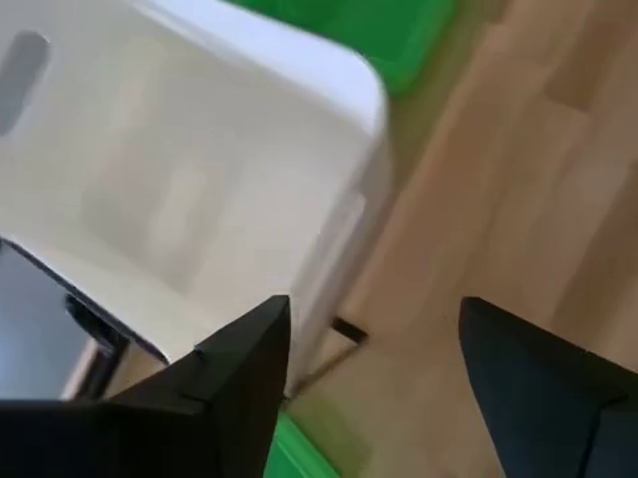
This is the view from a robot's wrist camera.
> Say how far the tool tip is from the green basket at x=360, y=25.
299 mm
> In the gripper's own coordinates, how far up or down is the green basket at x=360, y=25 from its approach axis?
up by 101 mm
